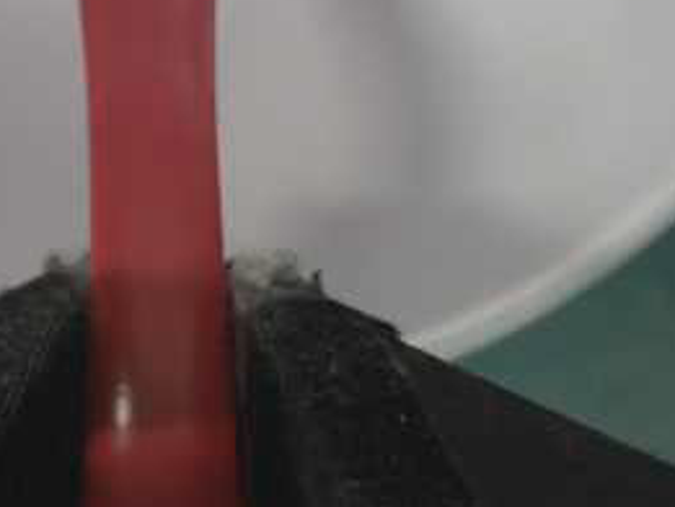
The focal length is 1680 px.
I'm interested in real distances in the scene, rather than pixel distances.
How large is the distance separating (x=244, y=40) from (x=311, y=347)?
0.337 feet

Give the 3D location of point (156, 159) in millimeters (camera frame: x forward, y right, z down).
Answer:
(160, -17, -9)

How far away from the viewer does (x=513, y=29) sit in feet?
0.675

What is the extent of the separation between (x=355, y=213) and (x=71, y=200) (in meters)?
0.035

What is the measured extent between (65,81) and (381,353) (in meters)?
0.106

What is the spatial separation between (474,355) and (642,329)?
24 millimetres

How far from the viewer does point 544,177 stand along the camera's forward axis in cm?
18.9

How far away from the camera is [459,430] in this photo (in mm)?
106

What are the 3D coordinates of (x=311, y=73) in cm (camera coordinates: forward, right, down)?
(21.7, -0.3, -2.3)

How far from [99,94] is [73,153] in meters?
0.051

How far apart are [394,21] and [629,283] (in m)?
0.056

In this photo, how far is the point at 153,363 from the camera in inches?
6.12

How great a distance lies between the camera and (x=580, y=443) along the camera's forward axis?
0.343 feet

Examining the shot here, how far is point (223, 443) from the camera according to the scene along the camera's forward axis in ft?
0.507

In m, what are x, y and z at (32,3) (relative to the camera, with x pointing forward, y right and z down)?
(0.218, -0.040, -0.033)

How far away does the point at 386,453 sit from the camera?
0.102m

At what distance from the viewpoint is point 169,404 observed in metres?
0.155

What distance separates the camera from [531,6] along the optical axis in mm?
206
